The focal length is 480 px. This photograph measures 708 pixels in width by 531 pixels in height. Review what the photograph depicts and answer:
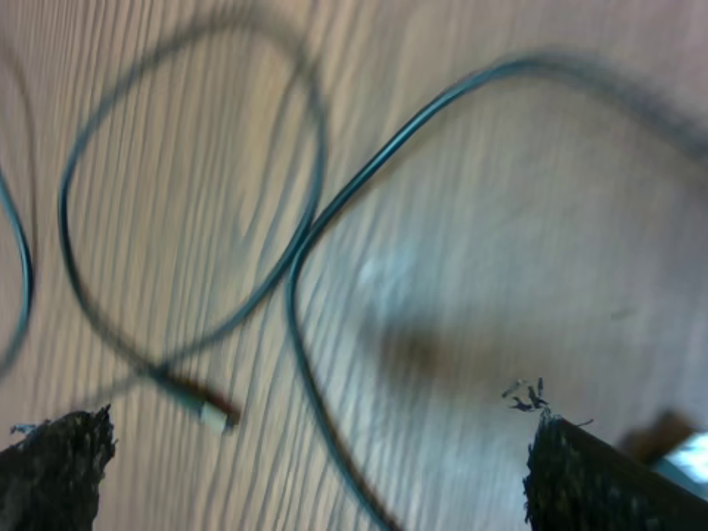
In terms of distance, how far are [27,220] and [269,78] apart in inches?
6.78

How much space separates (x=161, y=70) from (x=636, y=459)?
0.260 metres

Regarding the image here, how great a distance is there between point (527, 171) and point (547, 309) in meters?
0.049

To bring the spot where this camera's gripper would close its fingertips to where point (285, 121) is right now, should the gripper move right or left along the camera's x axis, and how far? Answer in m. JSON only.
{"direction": "left", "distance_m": 0.024}

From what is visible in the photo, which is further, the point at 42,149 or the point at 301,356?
the point at 42,149

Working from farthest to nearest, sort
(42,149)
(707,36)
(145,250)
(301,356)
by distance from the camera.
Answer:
(42,149), (145,250), (301,356), (707,36)

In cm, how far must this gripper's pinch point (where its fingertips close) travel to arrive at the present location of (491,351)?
10.1

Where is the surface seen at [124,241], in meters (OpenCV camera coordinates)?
(-0.119, -0.013, 0.240)

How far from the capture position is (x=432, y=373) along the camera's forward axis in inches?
7.29

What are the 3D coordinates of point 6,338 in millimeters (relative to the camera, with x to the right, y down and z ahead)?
(-207, 44, 270)

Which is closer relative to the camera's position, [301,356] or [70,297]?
[301,356]

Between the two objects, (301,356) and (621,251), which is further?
(301,356)

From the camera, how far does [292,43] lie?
20.9 centimetres

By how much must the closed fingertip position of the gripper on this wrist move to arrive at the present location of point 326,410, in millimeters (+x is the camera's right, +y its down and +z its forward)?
(-5, 26, 105)

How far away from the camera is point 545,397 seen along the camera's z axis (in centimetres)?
17.2

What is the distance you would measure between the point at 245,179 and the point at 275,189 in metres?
0.017

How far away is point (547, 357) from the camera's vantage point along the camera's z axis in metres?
0.172

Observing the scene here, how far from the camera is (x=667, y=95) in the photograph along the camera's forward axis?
0.161 metres

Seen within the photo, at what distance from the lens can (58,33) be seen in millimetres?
261

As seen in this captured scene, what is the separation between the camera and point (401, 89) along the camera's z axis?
0.628 ft

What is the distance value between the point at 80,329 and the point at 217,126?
0.440 ft

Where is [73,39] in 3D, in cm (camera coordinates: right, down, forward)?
(-15.8, -12.8, 25.7)

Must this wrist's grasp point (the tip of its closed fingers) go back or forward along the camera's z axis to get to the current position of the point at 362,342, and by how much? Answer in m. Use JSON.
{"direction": "forward", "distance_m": 0.100}

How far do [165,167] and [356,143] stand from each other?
100 millimetres

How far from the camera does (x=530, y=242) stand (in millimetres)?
174

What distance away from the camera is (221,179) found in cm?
22.0

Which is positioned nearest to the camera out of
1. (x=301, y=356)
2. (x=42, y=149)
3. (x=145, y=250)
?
(x=301, y=356)
